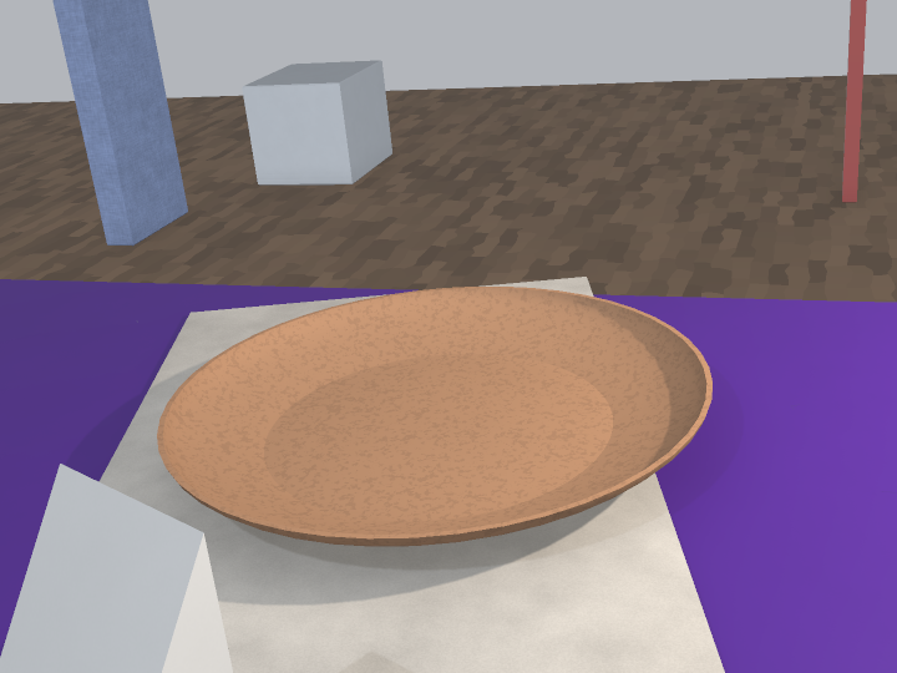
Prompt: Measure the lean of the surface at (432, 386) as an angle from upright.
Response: 90°

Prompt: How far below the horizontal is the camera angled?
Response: 23°

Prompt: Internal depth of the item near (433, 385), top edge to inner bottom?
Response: 2.2 cm

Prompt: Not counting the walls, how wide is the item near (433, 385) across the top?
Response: 25.2 cm

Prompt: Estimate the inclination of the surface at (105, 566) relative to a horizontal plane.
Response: 56°

